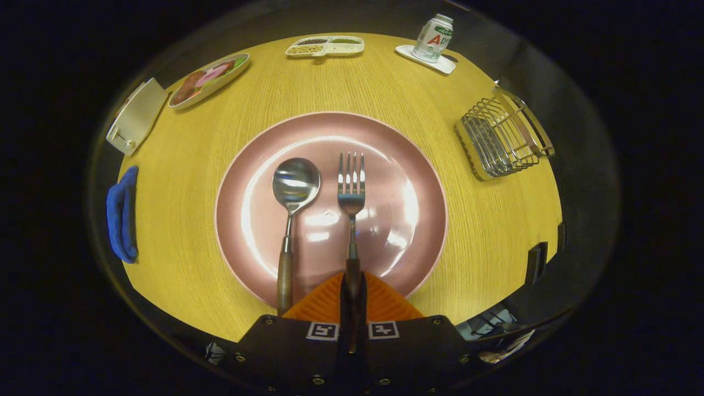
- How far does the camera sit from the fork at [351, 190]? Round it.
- 16 centimetres
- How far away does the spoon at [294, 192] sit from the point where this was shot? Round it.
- 14 centimetres
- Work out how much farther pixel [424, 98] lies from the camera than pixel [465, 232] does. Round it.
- 4 centimetres
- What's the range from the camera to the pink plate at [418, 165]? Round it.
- 15 centimetres
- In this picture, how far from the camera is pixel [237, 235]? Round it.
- 14 centimetres
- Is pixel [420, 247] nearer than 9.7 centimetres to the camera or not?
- nope
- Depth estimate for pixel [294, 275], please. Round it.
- 14 centimetres
